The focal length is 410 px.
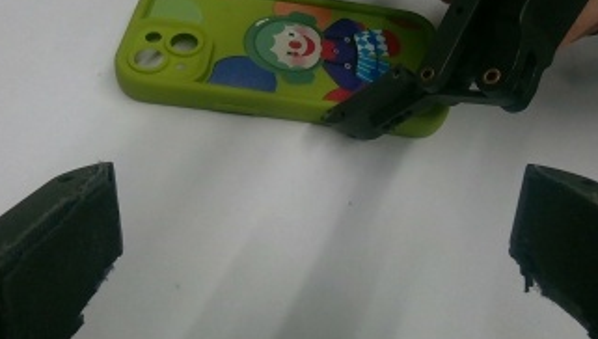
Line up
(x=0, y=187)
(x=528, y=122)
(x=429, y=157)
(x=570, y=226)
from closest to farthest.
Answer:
(x=570, y=226) → (x=0, y=187) → (x=429, y=157) → (x=528, y=122)

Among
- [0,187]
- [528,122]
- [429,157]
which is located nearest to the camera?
[0,187]

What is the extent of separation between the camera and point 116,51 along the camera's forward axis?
187 millimetres

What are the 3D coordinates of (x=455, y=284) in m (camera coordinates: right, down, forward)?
(0.059, 0.043, 0.158)

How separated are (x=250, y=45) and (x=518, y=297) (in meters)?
0.153

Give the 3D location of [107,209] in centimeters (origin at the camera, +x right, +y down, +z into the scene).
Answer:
(-3.9, 0.8, 8.0)

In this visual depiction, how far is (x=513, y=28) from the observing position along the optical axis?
0.130 meters

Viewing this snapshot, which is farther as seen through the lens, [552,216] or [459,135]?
[459,135]

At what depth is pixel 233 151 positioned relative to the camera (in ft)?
0.557

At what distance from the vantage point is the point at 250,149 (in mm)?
171

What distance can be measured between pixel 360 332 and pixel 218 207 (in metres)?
0.068

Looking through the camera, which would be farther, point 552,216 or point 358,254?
point 358,254

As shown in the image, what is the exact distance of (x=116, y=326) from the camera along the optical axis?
13.1 cm

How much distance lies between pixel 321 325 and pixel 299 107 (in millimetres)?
88

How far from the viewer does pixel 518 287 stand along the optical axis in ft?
0.529

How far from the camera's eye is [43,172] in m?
0.152

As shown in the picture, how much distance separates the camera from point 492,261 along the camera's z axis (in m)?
0.165

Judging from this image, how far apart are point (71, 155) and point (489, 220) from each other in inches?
6.82

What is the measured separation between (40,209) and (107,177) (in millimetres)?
16

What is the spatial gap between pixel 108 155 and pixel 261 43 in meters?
0.085

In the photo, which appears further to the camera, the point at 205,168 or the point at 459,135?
the point at 459,135

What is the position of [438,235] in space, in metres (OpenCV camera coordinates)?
(0.056, 0.026, 0.167)

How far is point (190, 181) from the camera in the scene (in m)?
0.160
